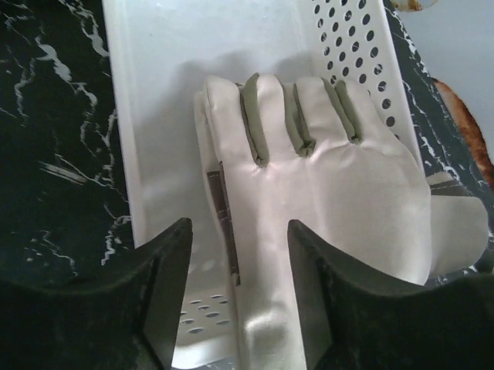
Forward gap along the gripper's axis between gripper tips and the white perforated plastic basket at pixel (x=154, y=77)?
=> about 12.9 cm
Left or right of the gripper: the white perforated plastic basket at pixel (x=154, y=77)?
=> left
